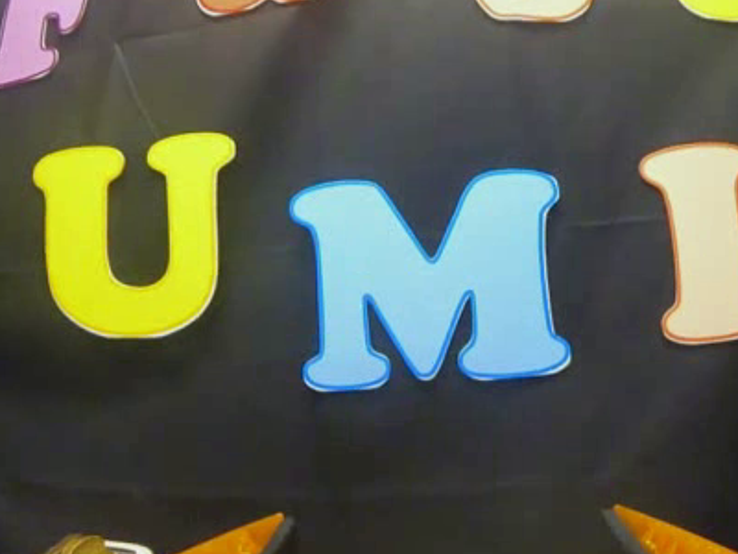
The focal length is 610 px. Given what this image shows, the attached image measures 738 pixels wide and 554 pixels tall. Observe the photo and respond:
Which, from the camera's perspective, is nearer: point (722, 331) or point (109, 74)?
point (722, 331)

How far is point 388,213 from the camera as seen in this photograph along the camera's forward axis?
783mm

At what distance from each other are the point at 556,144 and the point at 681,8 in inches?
14.92

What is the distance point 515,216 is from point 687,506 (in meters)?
0.539

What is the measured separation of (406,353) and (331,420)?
0.472 ft

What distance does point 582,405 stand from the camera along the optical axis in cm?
73.8

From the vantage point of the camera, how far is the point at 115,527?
0.779m

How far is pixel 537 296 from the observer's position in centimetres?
75.5

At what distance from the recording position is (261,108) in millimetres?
811

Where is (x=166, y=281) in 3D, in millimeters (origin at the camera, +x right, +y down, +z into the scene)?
(-283, 8, 796)

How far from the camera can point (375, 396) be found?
0.767 m

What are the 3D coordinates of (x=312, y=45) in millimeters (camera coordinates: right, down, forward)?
(-91, -386, 814)

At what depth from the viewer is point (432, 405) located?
75.9 centimetres

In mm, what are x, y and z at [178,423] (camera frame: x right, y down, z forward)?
(-273, 232, 786)

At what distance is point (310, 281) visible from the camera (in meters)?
0.786

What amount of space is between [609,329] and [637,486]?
25.9cm

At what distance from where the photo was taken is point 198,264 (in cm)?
79.7

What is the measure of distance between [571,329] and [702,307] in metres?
0.195

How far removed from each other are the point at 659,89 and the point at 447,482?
2.335ft
